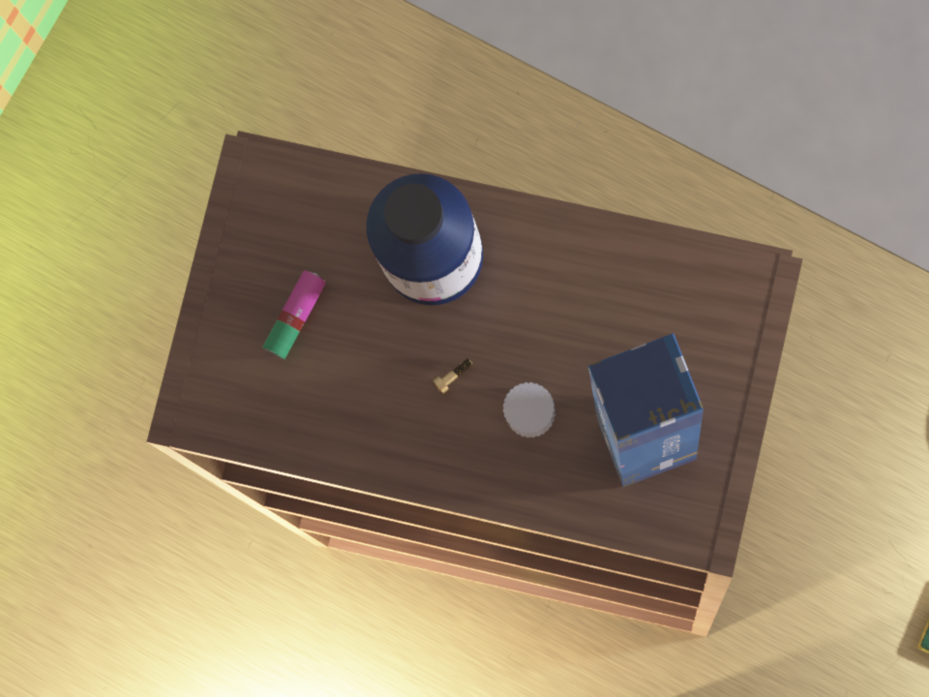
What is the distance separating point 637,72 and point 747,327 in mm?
1575

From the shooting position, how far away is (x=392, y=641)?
6.850 ft

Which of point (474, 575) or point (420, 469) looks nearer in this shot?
point (420, 469)

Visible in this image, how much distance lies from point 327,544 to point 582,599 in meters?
0.217

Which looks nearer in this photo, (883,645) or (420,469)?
(420,469)

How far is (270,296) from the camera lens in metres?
1.416

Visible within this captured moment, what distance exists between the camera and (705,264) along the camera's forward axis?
4.594 feet

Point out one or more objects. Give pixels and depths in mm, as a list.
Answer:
- bottle [425,238]: 1299 mm
- bolt [450,377]: 1392 mm

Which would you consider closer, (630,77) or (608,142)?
(608,142)

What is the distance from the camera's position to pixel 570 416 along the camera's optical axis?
139.2 cm

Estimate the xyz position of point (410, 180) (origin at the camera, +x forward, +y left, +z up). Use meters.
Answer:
(1.329, 0.029, 0.089)

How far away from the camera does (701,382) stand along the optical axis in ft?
4.560

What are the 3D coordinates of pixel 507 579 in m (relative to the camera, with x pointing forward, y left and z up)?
(2.076, -0.036, -0.192)

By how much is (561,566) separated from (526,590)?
35.0cm

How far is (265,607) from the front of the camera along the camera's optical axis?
2100 mm

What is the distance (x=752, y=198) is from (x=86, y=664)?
68.7cm

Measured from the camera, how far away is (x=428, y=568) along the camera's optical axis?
208.2cm

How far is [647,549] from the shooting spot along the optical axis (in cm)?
137.7
